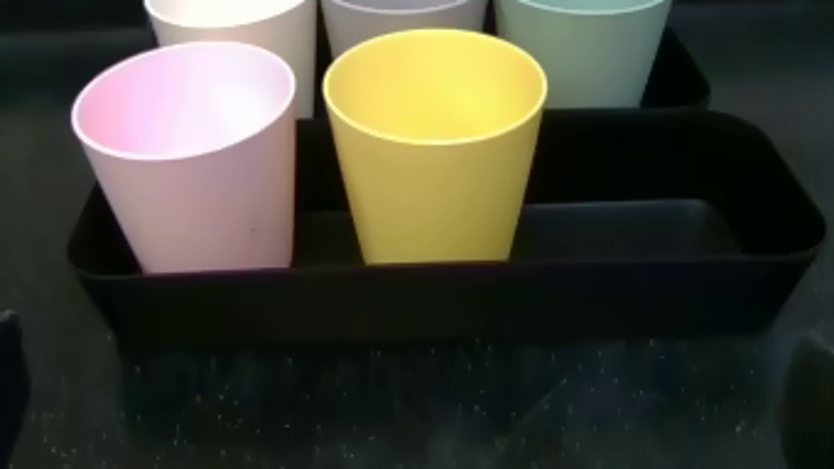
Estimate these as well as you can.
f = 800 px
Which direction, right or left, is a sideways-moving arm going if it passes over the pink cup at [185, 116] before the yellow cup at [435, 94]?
Right.
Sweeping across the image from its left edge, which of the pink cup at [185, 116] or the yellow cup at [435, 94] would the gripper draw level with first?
The pink cup.
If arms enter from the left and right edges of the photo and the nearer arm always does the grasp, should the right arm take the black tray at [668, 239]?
Yes.
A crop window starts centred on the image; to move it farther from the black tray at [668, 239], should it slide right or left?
Left.
